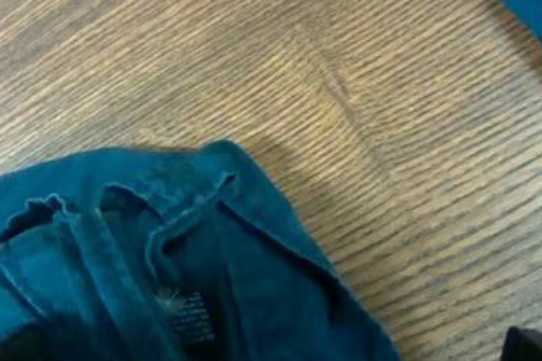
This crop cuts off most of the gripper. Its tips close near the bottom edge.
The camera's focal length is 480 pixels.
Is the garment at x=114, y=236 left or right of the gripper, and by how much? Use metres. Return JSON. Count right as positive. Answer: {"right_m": -0.036}
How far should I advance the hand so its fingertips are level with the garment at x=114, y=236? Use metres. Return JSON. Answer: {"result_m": 0.014}
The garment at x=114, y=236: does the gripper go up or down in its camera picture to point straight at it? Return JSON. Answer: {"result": "up"}
